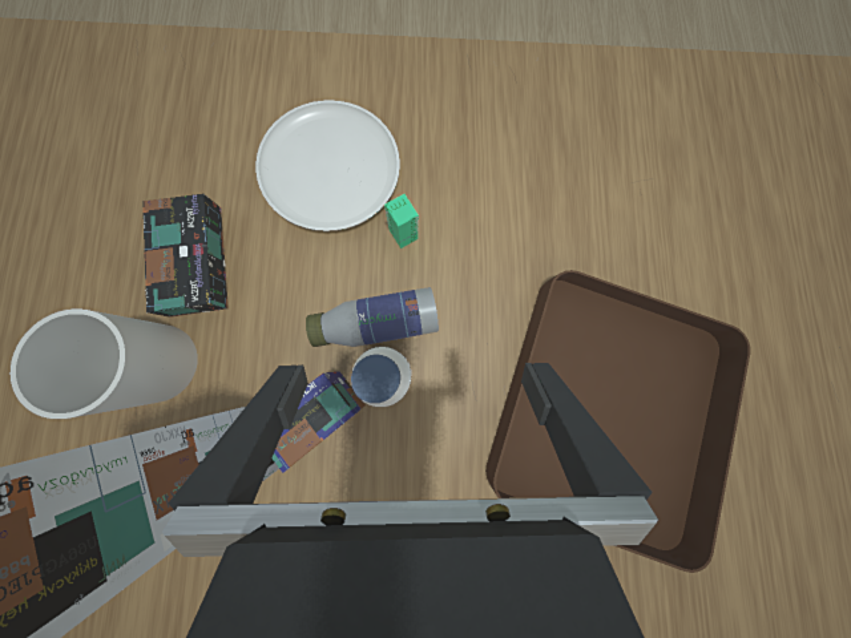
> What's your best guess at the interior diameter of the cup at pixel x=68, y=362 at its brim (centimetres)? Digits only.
6.9
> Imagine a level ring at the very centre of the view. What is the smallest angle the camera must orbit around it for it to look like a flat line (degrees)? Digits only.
81
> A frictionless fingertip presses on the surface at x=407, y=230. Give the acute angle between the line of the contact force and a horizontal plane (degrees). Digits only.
0
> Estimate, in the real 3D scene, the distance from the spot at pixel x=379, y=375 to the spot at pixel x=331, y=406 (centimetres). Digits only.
7.2
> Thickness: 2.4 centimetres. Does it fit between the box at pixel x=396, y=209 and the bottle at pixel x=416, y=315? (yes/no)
yes
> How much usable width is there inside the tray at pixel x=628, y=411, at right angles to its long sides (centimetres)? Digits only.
19.0
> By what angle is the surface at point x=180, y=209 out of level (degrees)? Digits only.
0
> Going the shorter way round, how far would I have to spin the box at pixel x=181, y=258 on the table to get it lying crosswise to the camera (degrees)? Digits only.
81
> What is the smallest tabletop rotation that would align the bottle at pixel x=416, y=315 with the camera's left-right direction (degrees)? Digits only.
10
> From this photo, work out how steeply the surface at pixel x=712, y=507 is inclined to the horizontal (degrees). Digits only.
89
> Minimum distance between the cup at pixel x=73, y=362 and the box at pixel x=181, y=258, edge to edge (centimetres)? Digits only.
0.7
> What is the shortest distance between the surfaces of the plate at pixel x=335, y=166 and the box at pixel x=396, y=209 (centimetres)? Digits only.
1.8
